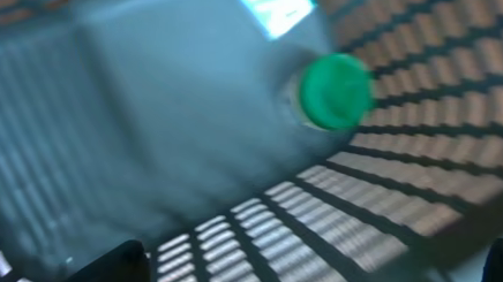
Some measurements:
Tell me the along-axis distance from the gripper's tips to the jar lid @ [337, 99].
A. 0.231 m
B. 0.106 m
A
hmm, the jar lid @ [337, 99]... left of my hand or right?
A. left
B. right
B
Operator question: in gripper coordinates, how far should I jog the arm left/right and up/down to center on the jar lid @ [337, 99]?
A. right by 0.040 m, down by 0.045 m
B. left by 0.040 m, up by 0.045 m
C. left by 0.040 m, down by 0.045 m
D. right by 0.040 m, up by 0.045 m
A
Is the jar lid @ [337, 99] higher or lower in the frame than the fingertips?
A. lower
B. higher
B
